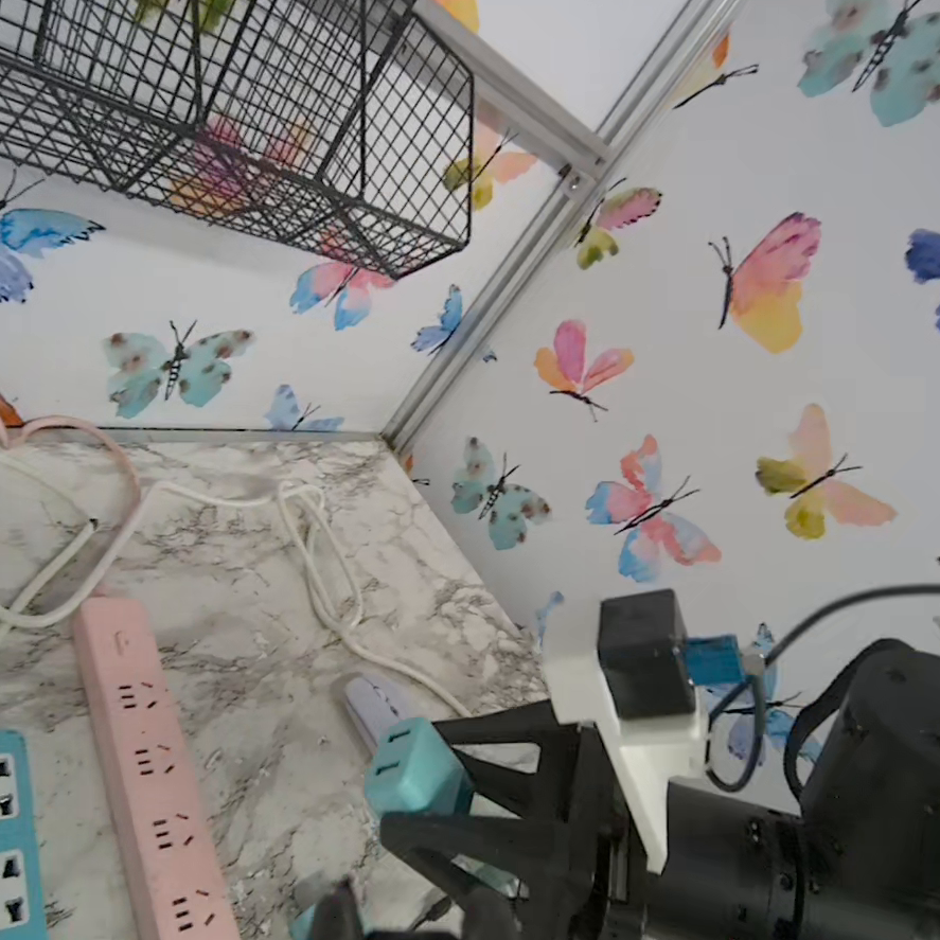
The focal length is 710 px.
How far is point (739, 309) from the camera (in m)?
0.73
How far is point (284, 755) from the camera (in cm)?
53.0
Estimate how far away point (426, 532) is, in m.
0.86
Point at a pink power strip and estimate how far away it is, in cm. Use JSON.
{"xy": [180, 896], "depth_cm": 39.7}
